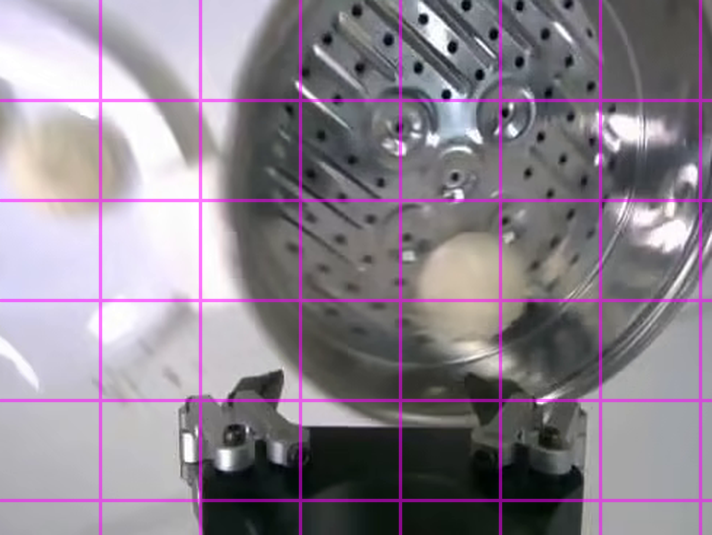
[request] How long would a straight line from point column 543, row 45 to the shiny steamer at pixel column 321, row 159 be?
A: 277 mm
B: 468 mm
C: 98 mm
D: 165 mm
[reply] D: 165 mm
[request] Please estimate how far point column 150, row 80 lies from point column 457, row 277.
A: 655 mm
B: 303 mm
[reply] B: 303 mm
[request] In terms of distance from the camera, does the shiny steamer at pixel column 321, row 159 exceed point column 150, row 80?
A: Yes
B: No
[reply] B: No
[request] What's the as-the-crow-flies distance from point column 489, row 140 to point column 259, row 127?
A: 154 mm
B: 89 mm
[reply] A: 154 mm
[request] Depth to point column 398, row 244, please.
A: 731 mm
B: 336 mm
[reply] B: 336 mm
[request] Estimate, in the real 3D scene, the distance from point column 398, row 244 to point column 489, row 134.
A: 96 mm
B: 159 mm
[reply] A: 96 mm
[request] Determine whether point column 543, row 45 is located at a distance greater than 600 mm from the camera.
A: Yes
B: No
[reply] B: No
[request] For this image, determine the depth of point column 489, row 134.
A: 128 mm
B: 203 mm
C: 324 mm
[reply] C: 324 mm
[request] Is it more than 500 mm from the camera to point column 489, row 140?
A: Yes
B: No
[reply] B: No
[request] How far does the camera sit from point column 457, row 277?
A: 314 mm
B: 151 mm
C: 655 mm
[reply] A: 314 mm
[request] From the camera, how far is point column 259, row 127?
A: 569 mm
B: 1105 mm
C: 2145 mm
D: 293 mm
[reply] D: 293 mm
